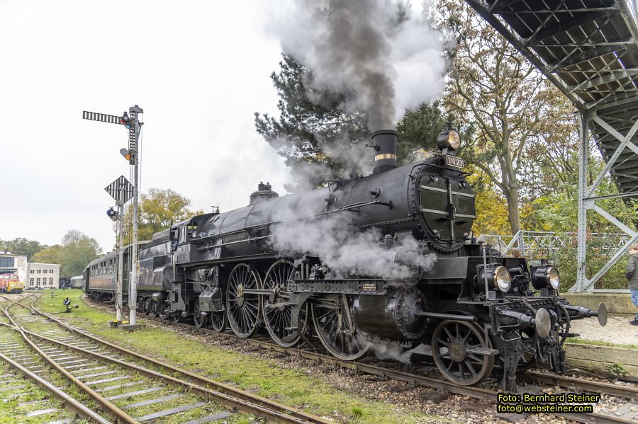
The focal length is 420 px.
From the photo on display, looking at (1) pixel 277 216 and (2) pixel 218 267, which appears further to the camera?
(2) pixel 218 267

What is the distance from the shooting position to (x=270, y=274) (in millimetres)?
9117

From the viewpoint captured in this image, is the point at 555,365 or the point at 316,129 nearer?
the point at 555,365

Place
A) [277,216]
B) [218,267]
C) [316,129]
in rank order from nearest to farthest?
1. [277,216]
2. [218,267]
3. [316,129]

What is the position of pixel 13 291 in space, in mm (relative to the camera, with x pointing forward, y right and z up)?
(44219, -31979, -8375)

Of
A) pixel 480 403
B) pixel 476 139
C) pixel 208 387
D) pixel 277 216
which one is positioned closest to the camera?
pixel 480 403

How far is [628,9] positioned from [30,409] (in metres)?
11.0

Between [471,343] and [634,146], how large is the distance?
6.96 metres

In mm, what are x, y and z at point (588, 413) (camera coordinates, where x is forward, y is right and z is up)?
(4469, 2842, -2127)

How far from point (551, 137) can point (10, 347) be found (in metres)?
20.7

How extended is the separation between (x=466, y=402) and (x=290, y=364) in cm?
320

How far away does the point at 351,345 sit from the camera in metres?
7.10

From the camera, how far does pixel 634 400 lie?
4.83m

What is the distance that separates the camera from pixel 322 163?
14.6 m

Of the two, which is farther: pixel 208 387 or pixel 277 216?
pixel 277 216

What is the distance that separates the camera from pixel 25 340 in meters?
10.4

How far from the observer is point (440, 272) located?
5.73 meters

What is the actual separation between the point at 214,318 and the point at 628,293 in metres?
10.0

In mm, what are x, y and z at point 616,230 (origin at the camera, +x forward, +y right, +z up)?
(12812, 9008, -558)

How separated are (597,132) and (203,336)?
37.3ft

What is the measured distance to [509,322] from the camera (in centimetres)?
498

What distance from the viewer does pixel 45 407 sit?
544 centimetres

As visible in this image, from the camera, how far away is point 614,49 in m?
8.28
